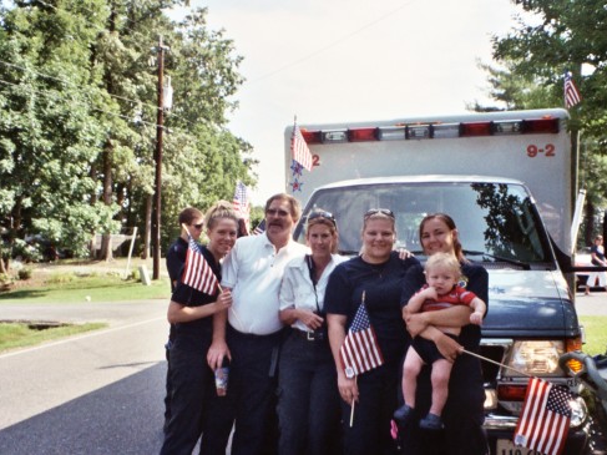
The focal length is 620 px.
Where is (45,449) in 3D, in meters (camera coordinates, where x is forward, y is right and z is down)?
(5.47, -2.29, 1.97)

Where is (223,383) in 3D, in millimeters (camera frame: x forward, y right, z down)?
(4045, -521, 1018)

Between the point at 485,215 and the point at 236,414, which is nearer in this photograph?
the point at 236,414

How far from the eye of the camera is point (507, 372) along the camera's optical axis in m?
3.79

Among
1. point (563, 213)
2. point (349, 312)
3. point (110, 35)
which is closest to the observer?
point (349, 312)

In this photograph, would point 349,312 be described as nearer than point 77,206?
Yes

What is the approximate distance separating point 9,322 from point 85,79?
16400mm

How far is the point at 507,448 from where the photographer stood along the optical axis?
3.62 m

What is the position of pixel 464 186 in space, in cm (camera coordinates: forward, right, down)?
(532, 137, -35)

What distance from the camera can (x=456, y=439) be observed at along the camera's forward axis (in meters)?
3.32

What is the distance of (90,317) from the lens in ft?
52.3

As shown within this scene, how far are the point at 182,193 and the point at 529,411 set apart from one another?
37.7 metres

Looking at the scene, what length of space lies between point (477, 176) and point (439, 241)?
2407 millimetres

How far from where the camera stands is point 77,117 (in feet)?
82.0

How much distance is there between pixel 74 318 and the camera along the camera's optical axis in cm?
1572

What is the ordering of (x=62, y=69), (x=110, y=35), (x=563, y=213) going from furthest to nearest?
1. (x=110, y=35)
2. (x=62, y=69)
3. (x=563, y=213)

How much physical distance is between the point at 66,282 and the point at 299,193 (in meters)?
23.5

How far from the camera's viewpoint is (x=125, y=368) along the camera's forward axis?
922cm

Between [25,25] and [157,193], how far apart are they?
8.64 meters

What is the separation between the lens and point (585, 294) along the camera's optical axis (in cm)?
2166

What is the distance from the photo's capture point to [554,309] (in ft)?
12.7

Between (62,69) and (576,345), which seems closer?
(576,345)

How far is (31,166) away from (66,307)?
742 centimetres
